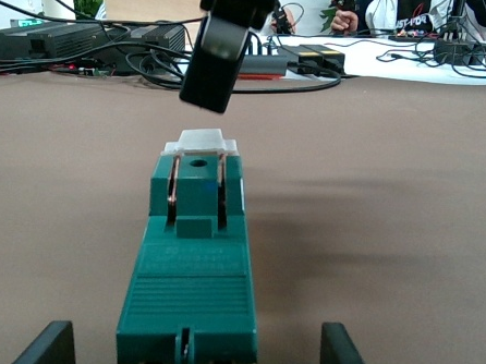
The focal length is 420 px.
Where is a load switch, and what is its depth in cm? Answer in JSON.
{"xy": [186, 295], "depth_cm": 14.4}
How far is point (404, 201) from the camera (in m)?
0.277
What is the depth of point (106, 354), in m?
0.158
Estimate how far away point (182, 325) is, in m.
0.133
